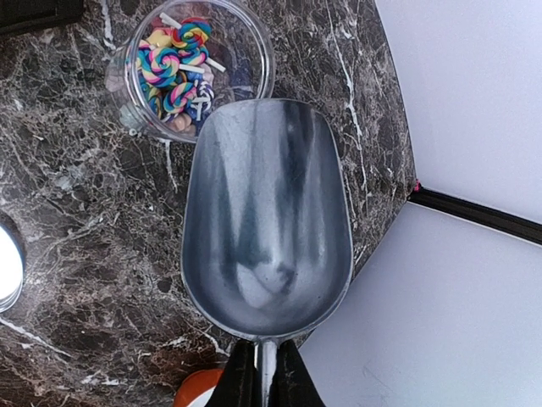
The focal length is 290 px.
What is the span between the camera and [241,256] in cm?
9.8

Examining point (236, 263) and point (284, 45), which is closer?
point (236, 263)

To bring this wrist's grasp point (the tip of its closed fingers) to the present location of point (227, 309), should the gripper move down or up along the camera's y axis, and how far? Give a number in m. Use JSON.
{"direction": "up", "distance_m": 0.019}

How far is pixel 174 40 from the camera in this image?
171mm

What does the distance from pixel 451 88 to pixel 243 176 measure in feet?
1.517

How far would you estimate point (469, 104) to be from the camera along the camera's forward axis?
1.251 ft

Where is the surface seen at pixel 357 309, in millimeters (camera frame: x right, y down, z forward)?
(186, 208, 524)

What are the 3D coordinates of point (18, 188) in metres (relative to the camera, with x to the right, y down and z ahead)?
(-0.180, -0.011, 0.160)

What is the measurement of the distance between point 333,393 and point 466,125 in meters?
0.529

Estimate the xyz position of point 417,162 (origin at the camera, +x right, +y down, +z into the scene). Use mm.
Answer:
(335, -90, 567)

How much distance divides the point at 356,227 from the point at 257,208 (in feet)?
1.246

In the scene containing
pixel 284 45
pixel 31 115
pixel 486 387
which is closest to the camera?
pixel 31 115

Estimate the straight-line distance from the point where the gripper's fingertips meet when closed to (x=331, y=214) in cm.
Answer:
5.5

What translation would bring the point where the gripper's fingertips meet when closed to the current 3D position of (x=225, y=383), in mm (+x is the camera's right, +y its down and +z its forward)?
(-10, -8, -32)

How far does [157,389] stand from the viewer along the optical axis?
0.285 m

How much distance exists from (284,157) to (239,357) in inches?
2.86

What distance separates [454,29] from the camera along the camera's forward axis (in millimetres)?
309

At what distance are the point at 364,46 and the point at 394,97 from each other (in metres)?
0.118

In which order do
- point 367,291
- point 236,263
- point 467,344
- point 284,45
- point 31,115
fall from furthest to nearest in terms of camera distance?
point 367,291 → point 467,344 → point 284,45 → point 31,115 → point 236,263

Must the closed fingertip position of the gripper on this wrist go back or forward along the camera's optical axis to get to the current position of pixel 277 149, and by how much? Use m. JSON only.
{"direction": "forward", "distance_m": 0.018}

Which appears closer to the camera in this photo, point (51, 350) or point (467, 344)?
point (51, 350)

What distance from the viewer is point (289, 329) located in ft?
0.274

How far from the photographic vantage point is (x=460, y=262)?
484mm

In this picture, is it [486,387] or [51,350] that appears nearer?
[51,350]

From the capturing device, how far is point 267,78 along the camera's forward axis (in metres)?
0.165

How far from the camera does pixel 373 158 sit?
1.421 feet

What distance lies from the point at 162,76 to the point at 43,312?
0.711 ft
